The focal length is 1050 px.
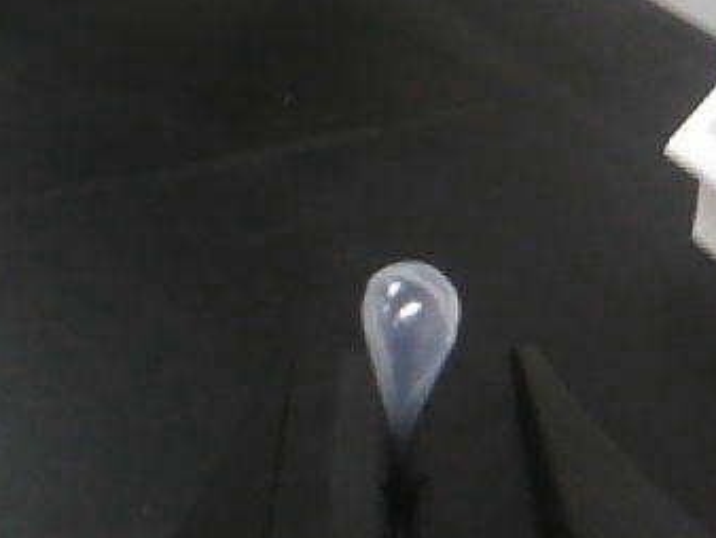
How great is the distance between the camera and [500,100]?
0.638 metres

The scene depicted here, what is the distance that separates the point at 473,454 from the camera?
0.100m

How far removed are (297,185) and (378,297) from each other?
0.428 meters

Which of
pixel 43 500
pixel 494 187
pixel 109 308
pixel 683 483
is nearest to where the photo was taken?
pixel 43 500

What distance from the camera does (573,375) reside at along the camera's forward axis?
1.477 ft

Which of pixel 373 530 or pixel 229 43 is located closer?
pixel 373 530

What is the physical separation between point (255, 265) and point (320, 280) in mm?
32

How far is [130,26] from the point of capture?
67.4 centimetres

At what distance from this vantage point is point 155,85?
61.4 centimetres

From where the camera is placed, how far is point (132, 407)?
0.415 meters

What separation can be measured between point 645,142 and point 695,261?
11.4cm

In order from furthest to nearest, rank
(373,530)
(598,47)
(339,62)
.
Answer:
(598,47)
(339,62)
(373,530)

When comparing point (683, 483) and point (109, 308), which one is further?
point (109, 308)

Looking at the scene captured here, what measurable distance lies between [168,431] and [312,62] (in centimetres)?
31.7

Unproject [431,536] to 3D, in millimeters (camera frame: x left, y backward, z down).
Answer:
(-6, -90, 22)

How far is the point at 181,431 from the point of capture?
0.408 metres

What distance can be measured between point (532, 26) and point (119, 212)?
14.03 inches

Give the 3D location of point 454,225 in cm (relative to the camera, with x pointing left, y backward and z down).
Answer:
(-4.9, -52.8, -2.2)

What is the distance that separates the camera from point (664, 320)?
1.585ft

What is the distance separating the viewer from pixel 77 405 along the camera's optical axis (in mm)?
414

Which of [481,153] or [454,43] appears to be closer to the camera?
[481,153]

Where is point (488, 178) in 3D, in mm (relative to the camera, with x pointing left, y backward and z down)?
(-71, -566, -49)
